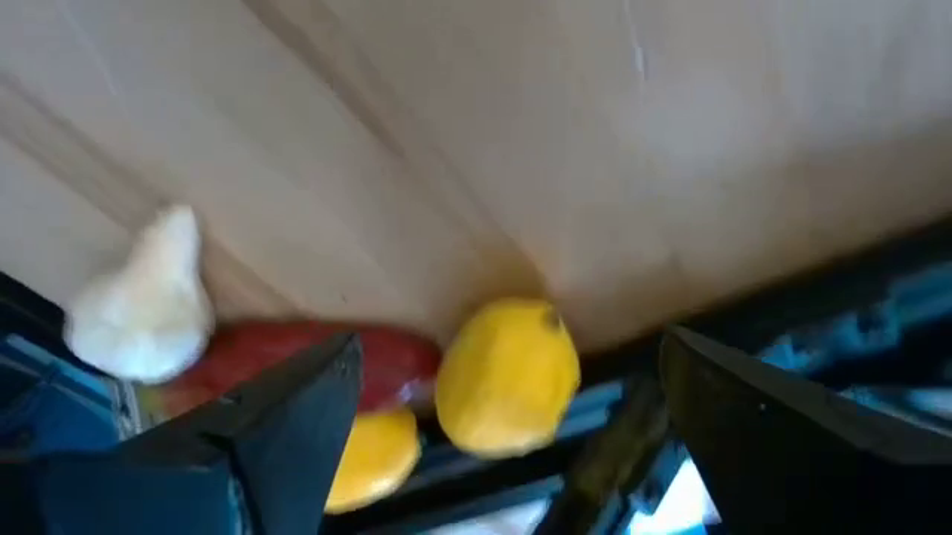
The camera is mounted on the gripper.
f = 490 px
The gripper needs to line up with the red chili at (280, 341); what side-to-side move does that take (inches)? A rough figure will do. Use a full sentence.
Measured left/right from the fingertips, the red chili at (280, 341) sits 4 in to the left.
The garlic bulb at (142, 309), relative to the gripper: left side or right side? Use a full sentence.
Relative to the end effector, the garlic bulb at (142, 309) falls on the left.
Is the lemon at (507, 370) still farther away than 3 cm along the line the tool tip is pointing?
yes
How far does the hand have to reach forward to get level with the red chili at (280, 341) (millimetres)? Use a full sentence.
The fingertips would draw even with the red chili at (280, 341) after a forward move of 77 mm.
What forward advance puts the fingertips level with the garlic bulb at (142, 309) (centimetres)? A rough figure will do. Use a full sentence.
In the pointing direction, the distance still to close between the jaws and the garlic bulb at (142, 309) is 5 cm.
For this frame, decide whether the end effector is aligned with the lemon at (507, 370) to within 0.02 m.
no
